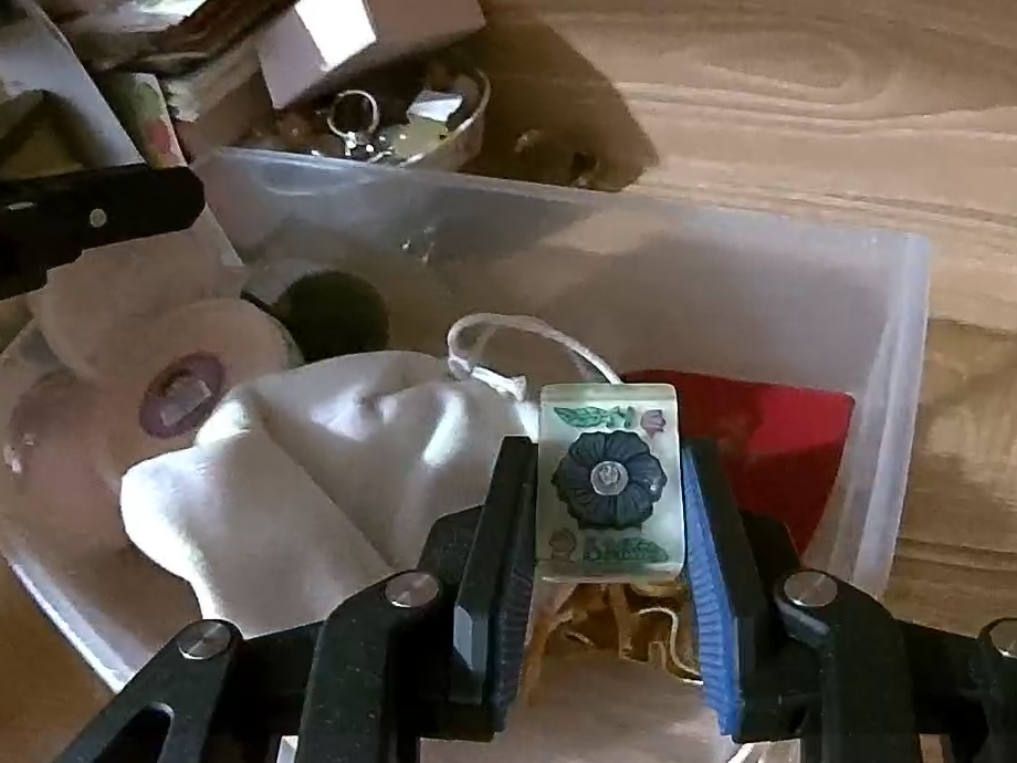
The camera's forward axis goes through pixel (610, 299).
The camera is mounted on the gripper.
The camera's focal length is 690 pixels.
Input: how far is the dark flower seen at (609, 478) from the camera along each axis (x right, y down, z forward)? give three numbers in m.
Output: [0.001, 0.032, 0.116]
